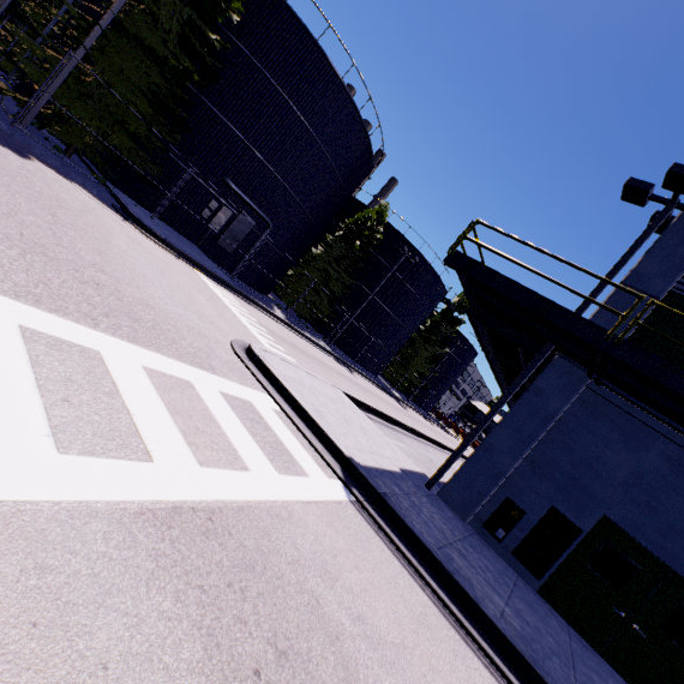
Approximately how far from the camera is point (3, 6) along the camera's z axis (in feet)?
81.0

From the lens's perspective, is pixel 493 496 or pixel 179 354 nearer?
pixel 179 354

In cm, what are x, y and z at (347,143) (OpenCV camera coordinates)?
(36, -1211, 2364)

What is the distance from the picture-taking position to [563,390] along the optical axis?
970 centimetres

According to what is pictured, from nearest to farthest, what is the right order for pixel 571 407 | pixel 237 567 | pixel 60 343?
pixel 237 567 < pixel 60 343 < pixel 571 407

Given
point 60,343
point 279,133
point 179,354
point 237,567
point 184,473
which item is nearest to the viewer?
point 237,567

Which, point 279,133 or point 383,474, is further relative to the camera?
point 279,133

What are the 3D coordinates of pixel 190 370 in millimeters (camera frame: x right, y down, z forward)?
(-2417, 454, 6191)

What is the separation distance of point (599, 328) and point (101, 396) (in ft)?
26.8

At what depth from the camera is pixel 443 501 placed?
33.1 feet

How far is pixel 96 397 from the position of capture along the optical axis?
3853mm

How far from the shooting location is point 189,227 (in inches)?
820

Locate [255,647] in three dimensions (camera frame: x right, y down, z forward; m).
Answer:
(-0.61, 2.14, 2.67)

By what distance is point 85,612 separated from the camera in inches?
83.6

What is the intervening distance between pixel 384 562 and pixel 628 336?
8.50m

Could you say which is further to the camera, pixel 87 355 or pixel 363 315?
pixel 363 315

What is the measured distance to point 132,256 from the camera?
395 inches

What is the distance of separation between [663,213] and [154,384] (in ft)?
40.3

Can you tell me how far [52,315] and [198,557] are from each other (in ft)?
11.3

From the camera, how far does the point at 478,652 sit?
4.89 meters

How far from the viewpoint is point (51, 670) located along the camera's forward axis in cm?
181

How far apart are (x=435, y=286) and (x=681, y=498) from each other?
3301cm

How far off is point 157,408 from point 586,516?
952 cm
